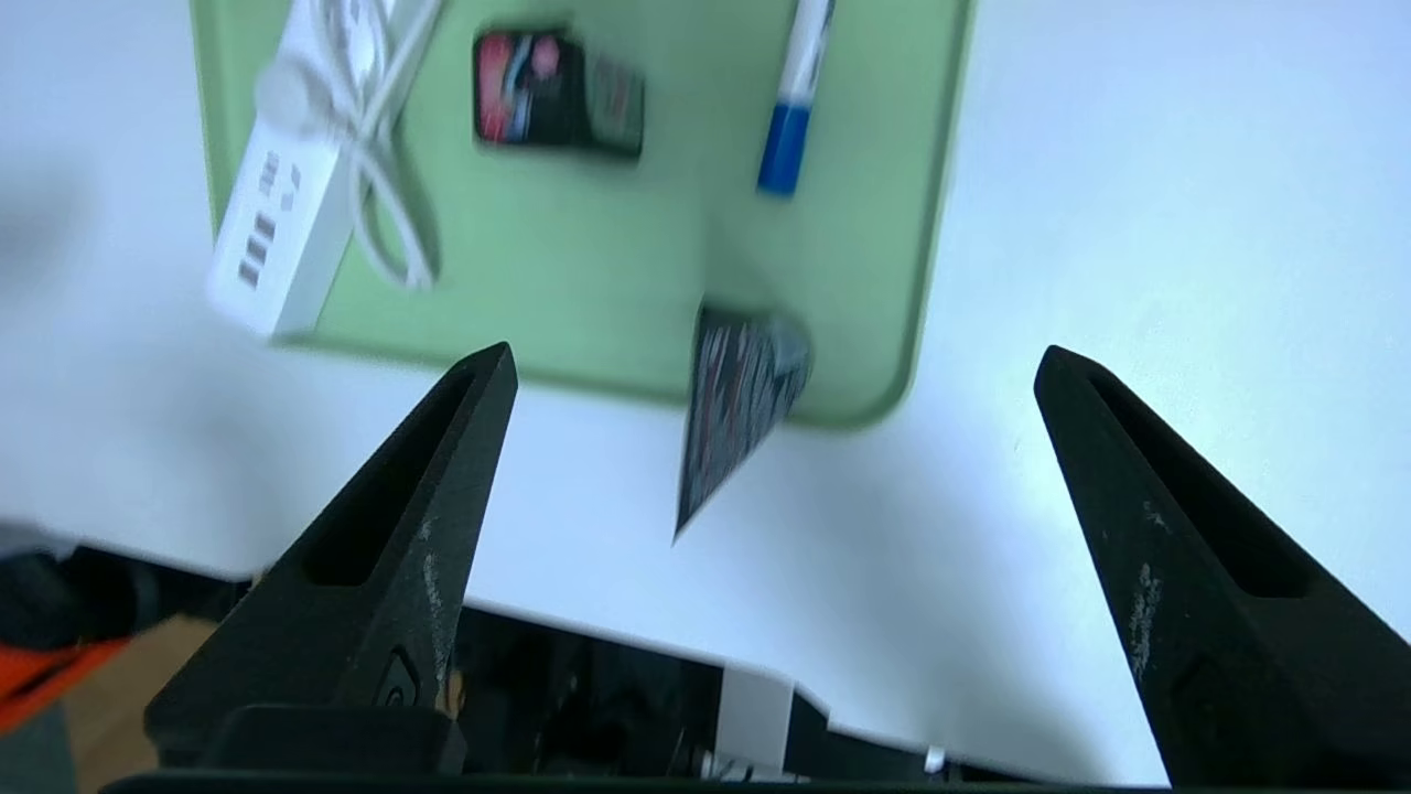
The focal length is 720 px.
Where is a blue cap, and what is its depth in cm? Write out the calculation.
Location: (781, 161)
Edge pixels: (774, 193), (793, 106)
Apparent size = sqrt((793 - 774)^2 + (193 - 106)^2) = 89 px
Actual size ≈ 3.7 cm
Distance from the camera = focal length * actual size / apparent size = 720 * 3.7 / 89 = 29.9 cm
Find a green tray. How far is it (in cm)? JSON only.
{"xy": [585, 246], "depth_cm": 35.5}
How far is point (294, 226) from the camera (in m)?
0.36
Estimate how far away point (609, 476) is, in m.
0.38
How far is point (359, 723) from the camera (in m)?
0.06
